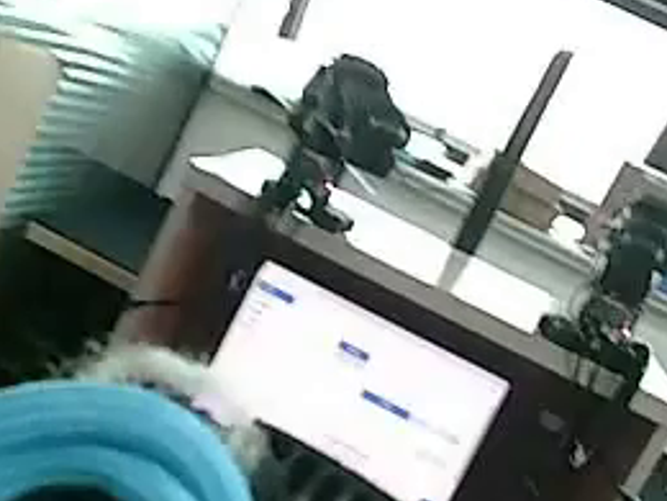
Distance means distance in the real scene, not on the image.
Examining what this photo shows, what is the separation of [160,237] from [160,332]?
0.141 metres

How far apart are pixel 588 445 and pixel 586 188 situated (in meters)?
0.847

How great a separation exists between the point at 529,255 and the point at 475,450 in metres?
0.530

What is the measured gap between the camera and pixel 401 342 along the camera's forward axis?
1.334 m

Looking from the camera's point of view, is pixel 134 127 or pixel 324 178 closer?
pixel 324 178

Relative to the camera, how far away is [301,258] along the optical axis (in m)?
1.330

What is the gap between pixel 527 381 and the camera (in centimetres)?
131.8

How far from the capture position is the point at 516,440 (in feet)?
4.363

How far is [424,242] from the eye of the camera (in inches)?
54.44

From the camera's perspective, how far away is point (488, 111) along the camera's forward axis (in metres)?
2.039

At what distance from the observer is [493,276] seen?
137.7 centimetres

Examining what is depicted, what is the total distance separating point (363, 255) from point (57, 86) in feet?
1.792

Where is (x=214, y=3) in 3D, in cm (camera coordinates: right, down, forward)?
(-19.0, -39.2, 184.0)

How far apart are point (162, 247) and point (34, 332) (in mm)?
561

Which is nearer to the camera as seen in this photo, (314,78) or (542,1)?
(314,78)

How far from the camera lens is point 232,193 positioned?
3.860ft

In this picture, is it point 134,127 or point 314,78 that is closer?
point 314,78

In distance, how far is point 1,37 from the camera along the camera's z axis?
1.322 metres

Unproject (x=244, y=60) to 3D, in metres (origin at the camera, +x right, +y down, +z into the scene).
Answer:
(-0.155, -0.332, 2.018)

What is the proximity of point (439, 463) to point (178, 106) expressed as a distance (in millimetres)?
833

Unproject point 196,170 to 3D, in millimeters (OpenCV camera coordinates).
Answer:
(-140, -81, 1175)
